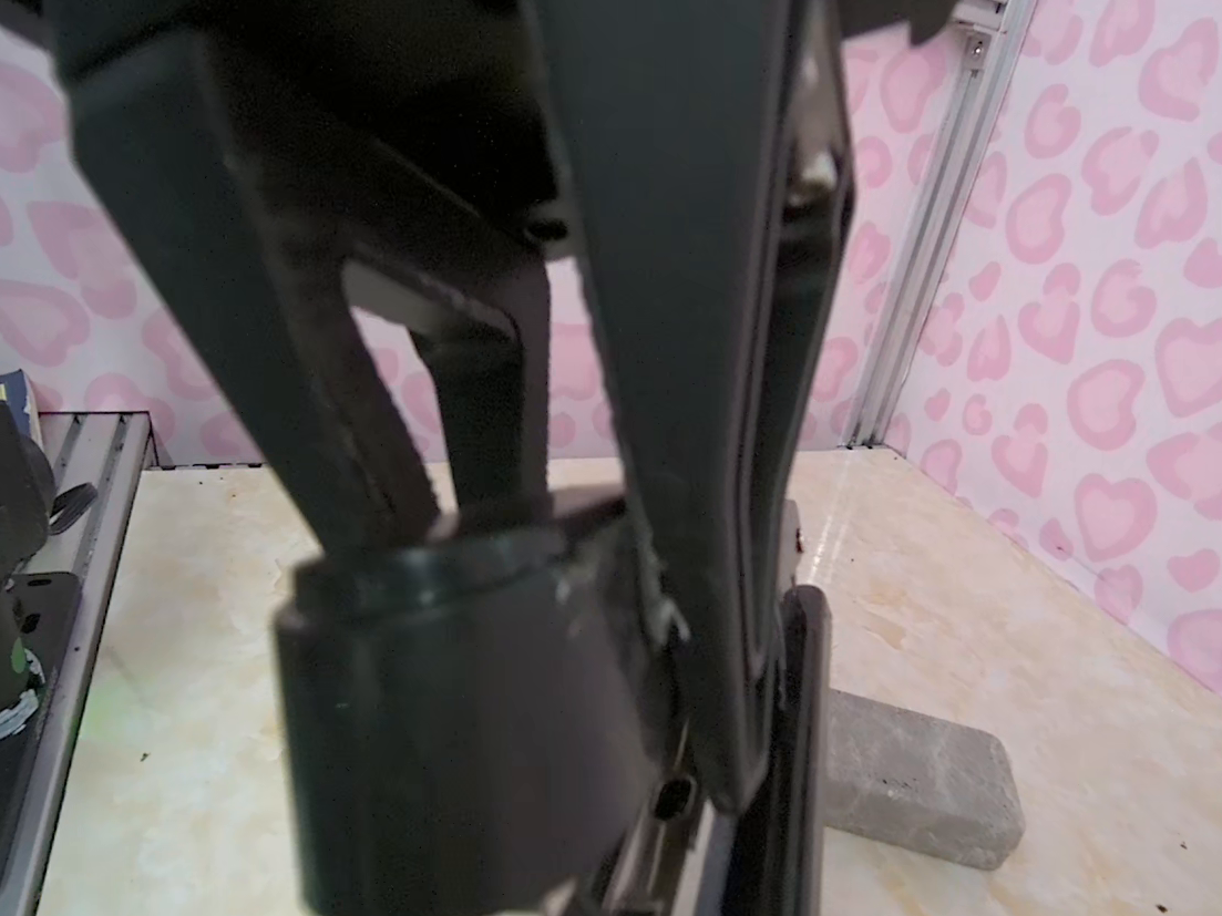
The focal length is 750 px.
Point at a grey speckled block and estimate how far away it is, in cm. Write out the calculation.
Position in the image: (915, 773)
Edge pixels: (903, 846), (938, 719)
Span in the image = √((938 - 903)² + (846 - 719)²) = 132 px
Actual span ≈ 6.8 cm
Distance from the camera = focal length · actual span / span in the image = 750 · 6.8 / 132 = 38.6 cm
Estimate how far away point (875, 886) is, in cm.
36.3
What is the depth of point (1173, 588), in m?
0.605
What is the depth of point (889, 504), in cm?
71.3
